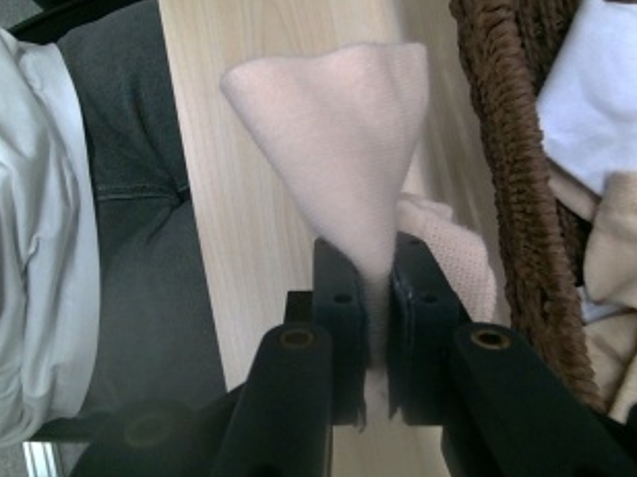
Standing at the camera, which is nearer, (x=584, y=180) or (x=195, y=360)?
(x=584, y=180)

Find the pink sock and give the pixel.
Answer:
(344, 147)

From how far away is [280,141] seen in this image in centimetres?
9.0

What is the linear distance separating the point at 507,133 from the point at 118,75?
344mm

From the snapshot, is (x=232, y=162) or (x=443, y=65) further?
(x=232, y=162)

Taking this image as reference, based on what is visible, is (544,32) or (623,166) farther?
(544,32)

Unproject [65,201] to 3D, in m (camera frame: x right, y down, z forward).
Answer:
(-0.195, -0.029, 0.348)

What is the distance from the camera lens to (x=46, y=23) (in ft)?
1.65

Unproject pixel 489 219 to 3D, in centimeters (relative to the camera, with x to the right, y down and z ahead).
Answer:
(9.1, -1.0, 23.8)

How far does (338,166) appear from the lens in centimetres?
9.3

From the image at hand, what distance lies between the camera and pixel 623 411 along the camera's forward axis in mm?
193

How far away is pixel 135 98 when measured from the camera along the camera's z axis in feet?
1.24

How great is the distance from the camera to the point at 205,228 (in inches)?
10.96

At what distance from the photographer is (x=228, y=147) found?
27.6 cm

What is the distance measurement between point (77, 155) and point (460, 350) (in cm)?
37.3

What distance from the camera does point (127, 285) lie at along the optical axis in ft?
1.18

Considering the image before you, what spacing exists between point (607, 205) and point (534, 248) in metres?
0.09

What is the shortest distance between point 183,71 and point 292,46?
0.07 m
